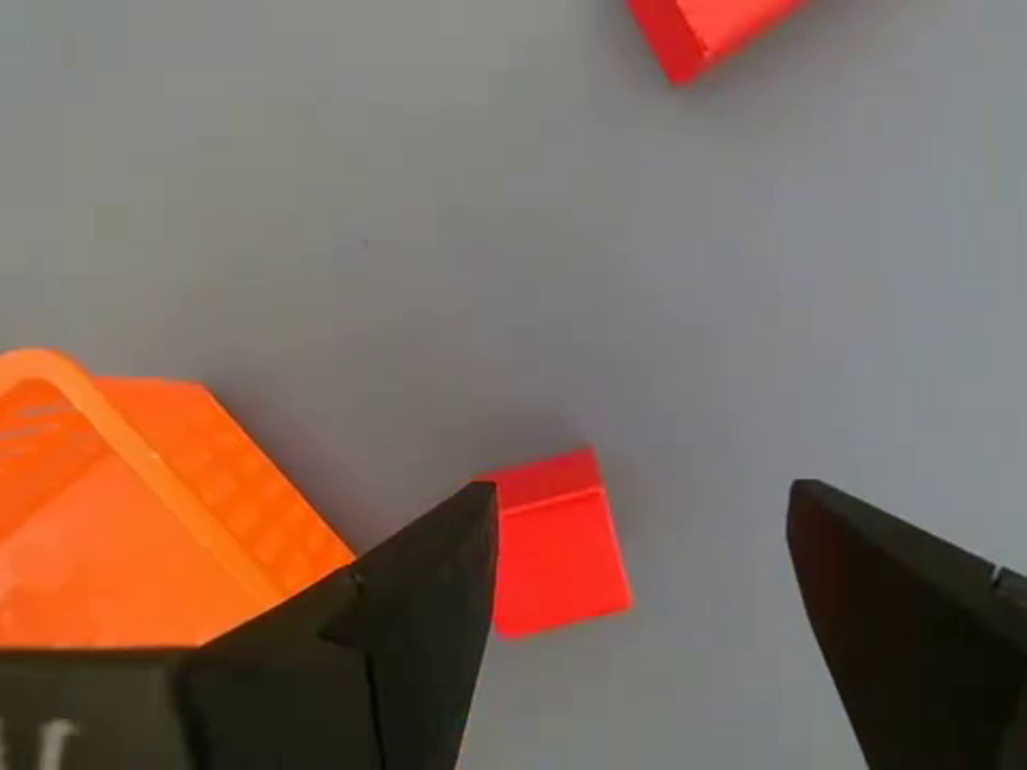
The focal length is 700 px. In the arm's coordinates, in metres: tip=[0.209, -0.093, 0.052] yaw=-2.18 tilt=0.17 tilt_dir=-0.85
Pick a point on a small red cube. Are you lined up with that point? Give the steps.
Small red cube: at (561, 570)
Where the gripper would land: (609, 419)
Error right in the picture ≈ -0.012 m
Error up in the picture ≈ -0.025 m
Picture right, in the arm's axes = (cos(yaw), sin(yaw)) = (cos(-2.18), sin(-2.18)) = (-0.572, -0.820)
Picture up, in the arm's axes = (-sin(yaw), cos(yaw)) = (0.820, -0.572)
Move = error right * picture right + error up * picture up = -0.012 * (-0.572, -0.820) + (-0.025) * (0.820, -0.572) = (-0.014, 0.024) m
New position = tip + move = (0.209, -0.093) + (-0.014, 0.024) = (0.195, -0.069) m
Distance to move = sqrt((-0.014)^2 + 0.024^2) = 0.028 m
Lined up (within 0.02 m)? 0.028 >= 0.02, so no
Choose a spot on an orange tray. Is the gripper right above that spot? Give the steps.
Orange tray: at (105, 525)
Where the gripper would land: (609, 419)
Error right in the picture ≈ -0.120 m
Error up in the picture ≈ -0.025 m
Picture right, in the arm's axes = (cos(yaw), sin(yaw)) = (cos(-2.18), sin(-2.18)) = (-0.572, -0.820)
Picture up, in the arm's axes = (-sin(yaw), cos(yaw)) = (0.820, -0.572)
Move = error right * picture right + error up * picture up = -0.120 * (-0.572, -0.820) + (-0.025) * (0.820, -0.572) = (0.048, 0.113) m
New position = tip + move = (0.209, -0.093) + (0.048, 0.113) = (0.257, 0.020) m
Distance to move = sqrt(0.048^2 + 0.113^2) = 0.123 m
Lined up (within 0.02 m)? 0.123 >= 0.02, so no
